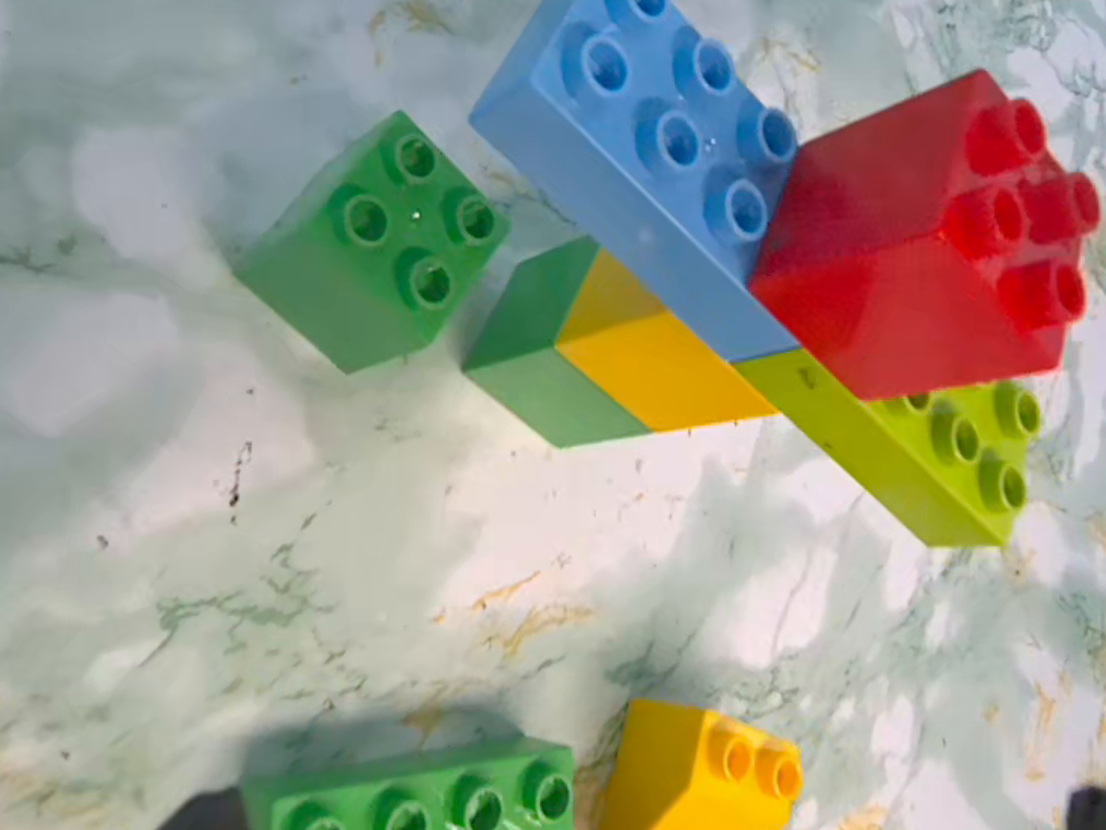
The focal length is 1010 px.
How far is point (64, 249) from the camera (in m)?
0.190
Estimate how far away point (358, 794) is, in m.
0.185
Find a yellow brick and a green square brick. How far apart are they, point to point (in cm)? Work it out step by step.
Yellow brick: at (705, 777), depth ~ 22.4 cm
Green square brick: at (515, 362), depth ~ 22.3 cm
Offset in the image plane ~ 9.6 cm
Depth offset = 22.4 - 22.3 = 0.1 cm
Straight-line distance = sqrt(offset in the image plane**2 + depth offset**2) = sqrt(9.6**2 + 0.1**2) = 9.6 cm
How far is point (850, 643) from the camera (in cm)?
30.2
